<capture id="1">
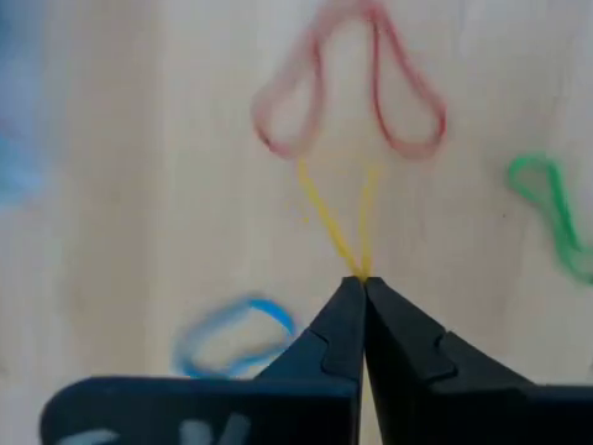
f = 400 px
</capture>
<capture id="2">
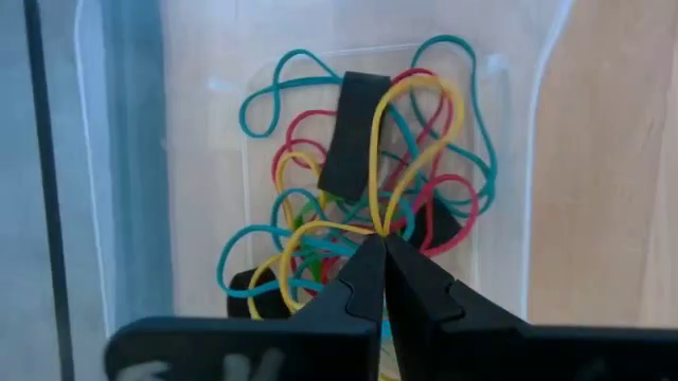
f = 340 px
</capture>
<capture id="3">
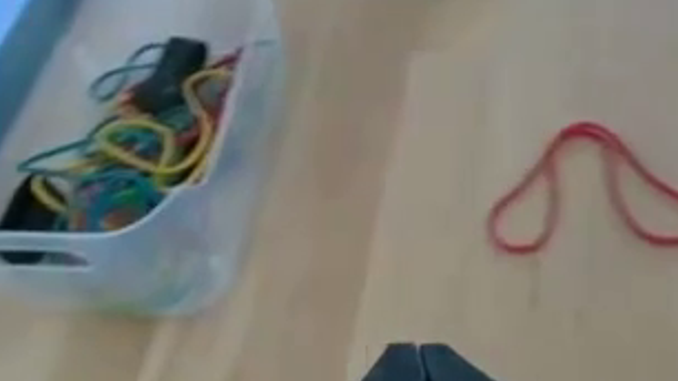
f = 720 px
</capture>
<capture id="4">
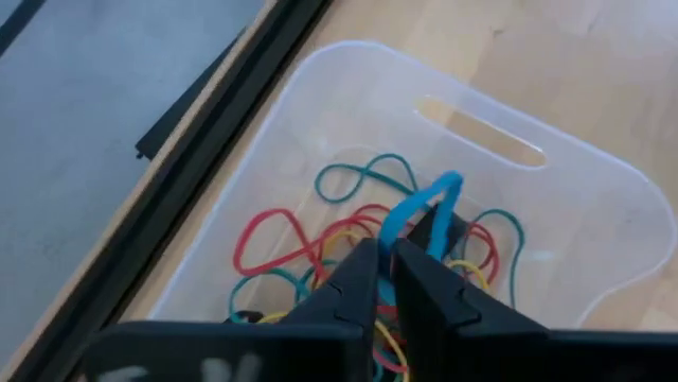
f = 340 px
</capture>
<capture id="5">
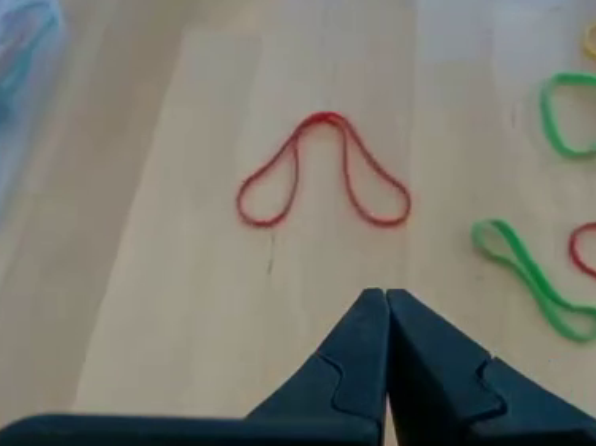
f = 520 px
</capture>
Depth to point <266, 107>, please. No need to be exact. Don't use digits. Twenty-nine centimetres.
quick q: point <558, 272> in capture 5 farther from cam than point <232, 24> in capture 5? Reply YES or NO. NO.
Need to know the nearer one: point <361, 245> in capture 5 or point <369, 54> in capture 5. Point <361, 245> in capture 5.
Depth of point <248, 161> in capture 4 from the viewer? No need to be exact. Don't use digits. Nineteen centimetres.
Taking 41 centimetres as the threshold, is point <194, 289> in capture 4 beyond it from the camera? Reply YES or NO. NO.
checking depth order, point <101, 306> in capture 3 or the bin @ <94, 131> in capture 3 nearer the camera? Point <101, 306> in capture 3.
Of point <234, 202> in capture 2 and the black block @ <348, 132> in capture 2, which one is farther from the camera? Point <234, 202> in capture 2.
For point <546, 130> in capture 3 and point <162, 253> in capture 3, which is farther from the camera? Point <546, 130> in capture 3.
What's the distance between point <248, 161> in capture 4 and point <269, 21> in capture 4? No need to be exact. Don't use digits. Eight centimetres.
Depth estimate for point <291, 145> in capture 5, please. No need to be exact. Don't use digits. Twenty-eight centimetres.
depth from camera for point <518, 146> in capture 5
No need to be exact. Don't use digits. Twenty-eight centimetres.
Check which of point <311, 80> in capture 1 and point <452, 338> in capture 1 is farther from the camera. Point <311, 80> in capture 1.
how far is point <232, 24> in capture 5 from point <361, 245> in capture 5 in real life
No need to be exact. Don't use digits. Seventeen centimetres.
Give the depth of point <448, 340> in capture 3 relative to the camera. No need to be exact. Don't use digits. Thirty centimetres.
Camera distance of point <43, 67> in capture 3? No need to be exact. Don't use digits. Forty-six centimetres.
